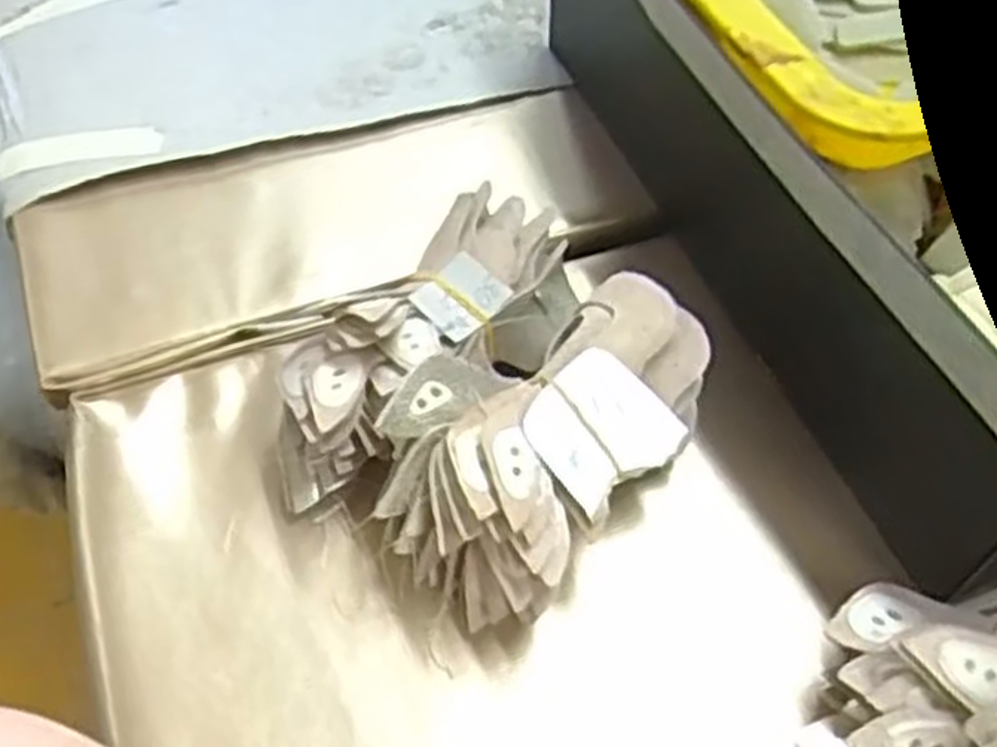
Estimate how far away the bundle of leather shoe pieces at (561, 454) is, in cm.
39.9
